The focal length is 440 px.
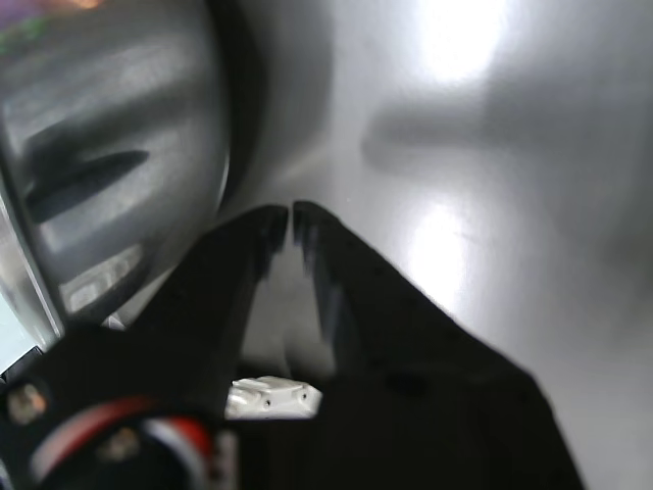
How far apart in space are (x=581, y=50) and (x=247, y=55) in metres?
0.115

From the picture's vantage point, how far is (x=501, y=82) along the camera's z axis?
0.344 feet

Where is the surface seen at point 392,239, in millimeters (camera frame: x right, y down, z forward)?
(27, -3, 157)

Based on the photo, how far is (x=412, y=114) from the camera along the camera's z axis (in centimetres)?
12.7

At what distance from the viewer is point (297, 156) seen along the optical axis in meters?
0.162

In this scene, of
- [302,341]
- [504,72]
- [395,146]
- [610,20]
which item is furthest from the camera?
[302,341]

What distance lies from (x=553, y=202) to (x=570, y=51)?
1.80 inches

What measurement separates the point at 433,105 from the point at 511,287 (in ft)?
0.214

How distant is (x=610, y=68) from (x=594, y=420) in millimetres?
135

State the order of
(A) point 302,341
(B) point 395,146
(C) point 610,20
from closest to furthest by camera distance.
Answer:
(C) point 610,20 → (B) point 395,146 → (A) point 302,341

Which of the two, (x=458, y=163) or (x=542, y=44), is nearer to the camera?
(x=542, y=44)

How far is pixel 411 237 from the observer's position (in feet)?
0.498

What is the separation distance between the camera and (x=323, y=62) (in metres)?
0.134

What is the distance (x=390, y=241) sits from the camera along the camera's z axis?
15.8cm

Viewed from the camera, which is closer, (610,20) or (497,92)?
(610,20)

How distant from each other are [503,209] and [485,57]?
0.154 ft

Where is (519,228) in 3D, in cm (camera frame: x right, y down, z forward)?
(6.3, -0.6, 12.4)

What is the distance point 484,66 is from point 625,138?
45 millimetres

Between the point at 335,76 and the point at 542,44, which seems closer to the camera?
the point at 542,44

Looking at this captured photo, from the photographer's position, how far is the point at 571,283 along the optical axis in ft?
0.397

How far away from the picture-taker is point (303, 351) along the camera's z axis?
225 millimetres

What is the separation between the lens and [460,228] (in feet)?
0.453

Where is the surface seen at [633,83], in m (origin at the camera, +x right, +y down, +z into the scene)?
(0.082, -0.043, 0.080)
